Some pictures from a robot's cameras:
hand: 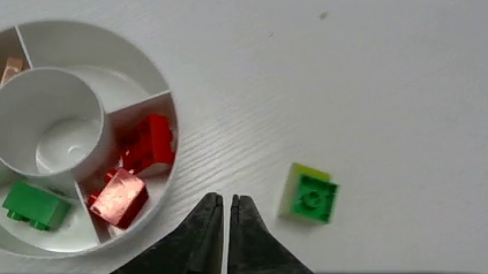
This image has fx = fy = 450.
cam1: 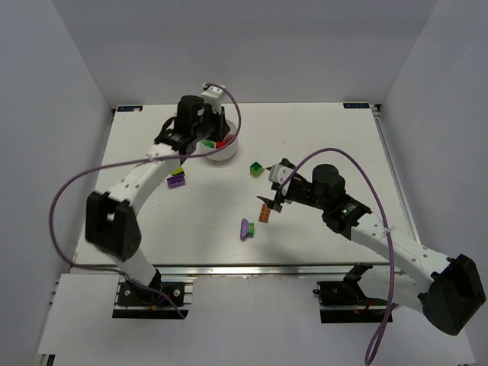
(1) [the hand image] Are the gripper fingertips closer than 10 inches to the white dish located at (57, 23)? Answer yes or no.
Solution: Yes.
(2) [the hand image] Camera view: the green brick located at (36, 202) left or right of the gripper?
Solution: Left.
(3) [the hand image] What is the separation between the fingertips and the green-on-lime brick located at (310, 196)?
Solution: 8.1 inches.
